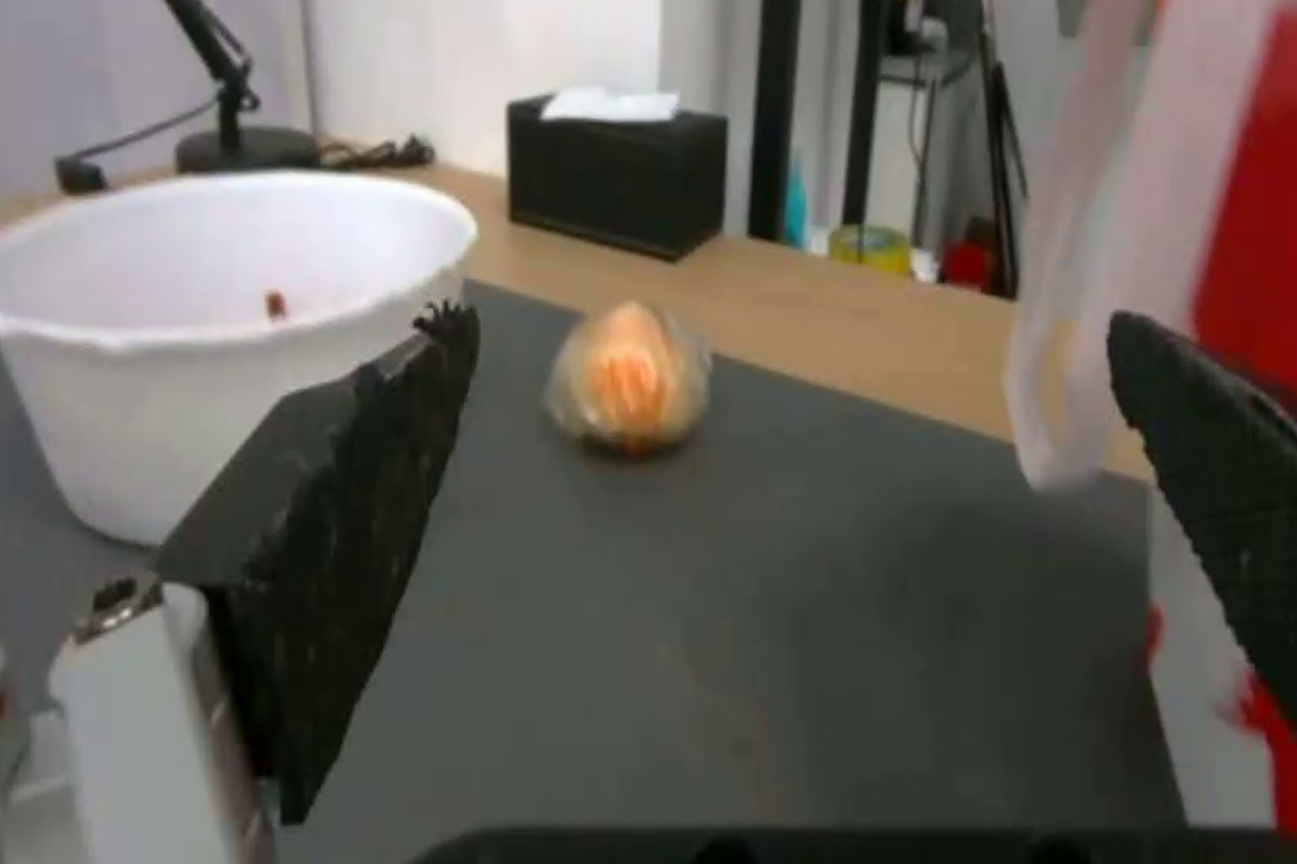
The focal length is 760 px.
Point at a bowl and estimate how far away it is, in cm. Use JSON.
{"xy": [133, 366], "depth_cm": 32.5}
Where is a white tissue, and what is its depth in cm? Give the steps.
Location: (600, 105)
Edge pixels: (547, 103), (678, 106)
Size in the image = sqrt((678 - 547)**2 + (106 - 103)**2) = 131 px
Real size ~ 13.0 cm
Depth = focal length * real size / size in the image = 760 * 13.0 / 131 = 75.4 cm
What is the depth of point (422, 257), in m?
0.49
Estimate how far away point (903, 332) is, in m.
0.64
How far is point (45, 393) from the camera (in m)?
0.34
